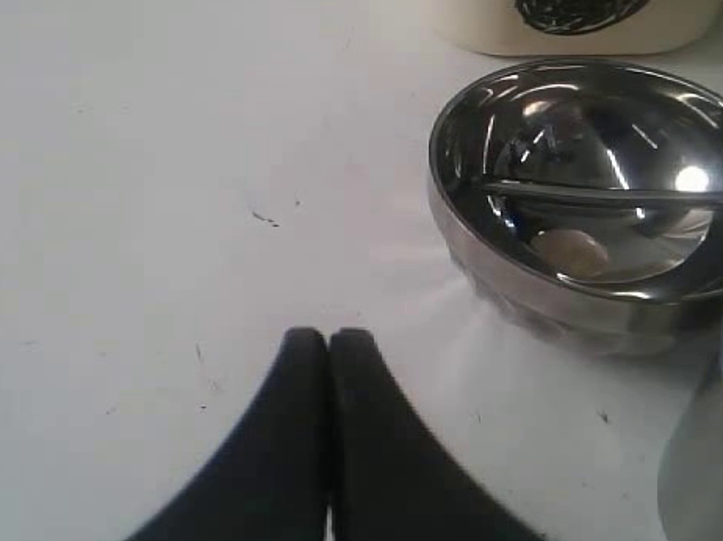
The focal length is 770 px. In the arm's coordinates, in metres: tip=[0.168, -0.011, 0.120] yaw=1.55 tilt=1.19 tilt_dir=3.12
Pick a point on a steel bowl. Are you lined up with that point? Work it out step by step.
Steel bowl: pixel (633, 254)
Where the gripper would land if lowered vertically: below the picture
Offset right in the picture ~ 0.105 m
Offset up in the picture ~ 0.108 m
Picture right, in the arm's axes = (cos(yaw), sin(yaw)) = (cos(1.55), sin(1.55)) = (0.021, 1.000)
Picture up, in the arm's axes = (-sin(yaw), cos(yaw)) = (-1.000, 0.021)
Move = offset right * picture right + offset up * picture up = 0.105 * (0.021, 1.000) + 0.108 * (-1.000, 0.021) = (-0.106, 0.107) m
Goal = tip + move = (0.168, -0.011) + (-0.106, 0.107) = (0.062, 0.096) m
Distance to move = sqrt((-0.106)**2 + 0.107**2) = 0.151 m
Lined up (within 0.02 m)? 0.151 >= 0.02, so no
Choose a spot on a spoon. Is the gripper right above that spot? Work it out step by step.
Spoon: pixel (648, 196)
Where the gripper would land if lowered vertically: below the picture
Offset right in the picture ~ 0.109 m
Offset up in the picture ~ 0.119 m
Picture right, in the arm's axes = (cos(yaw), sin(yaw)) = (cos(1.55), sin(1.55)) = (0.021, 1.000)
Picture up, in the arm's axes = (-sin(yaw), cos(yaw)) = (-1.000, 0.021)
Move = offset right * picture right + offset up * picture up = 0.109 * (0.021, 1.000) + 0.119 * (-1.000, 0.021) = (-0.117, 0.111) m
Goal = tip + move = (0.168, -0.011) + (-0.117, 0.111) = (0.051, 0.100) m
Distance to move = sqrt((-0.117)**2 + 0.111**2) = 0.161 m
Lined up (within 0.02 m)? 0.161 >= 0.02, so no
